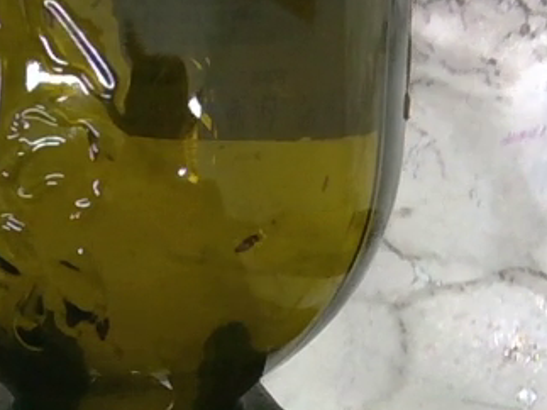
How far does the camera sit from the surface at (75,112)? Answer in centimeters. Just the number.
9
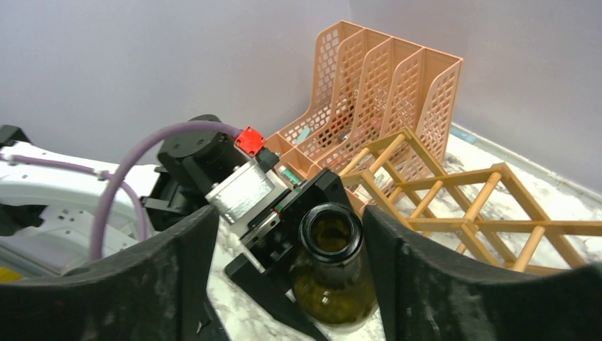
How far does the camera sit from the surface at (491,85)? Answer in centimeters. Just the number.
67
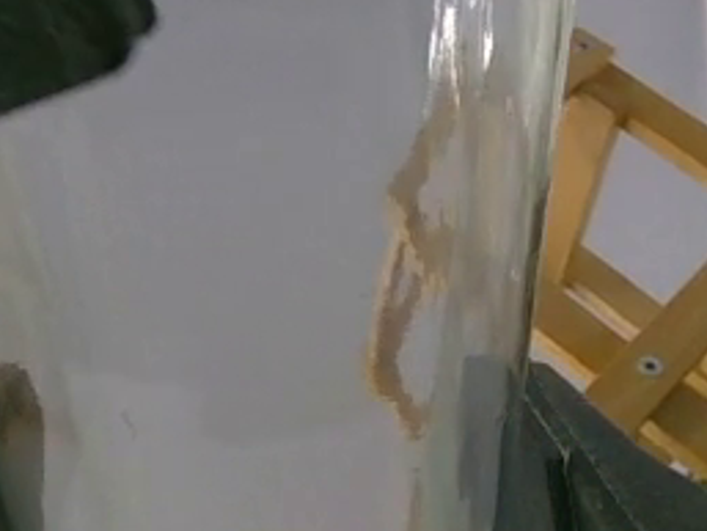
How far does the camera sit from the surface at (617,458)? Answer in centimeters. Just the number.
11
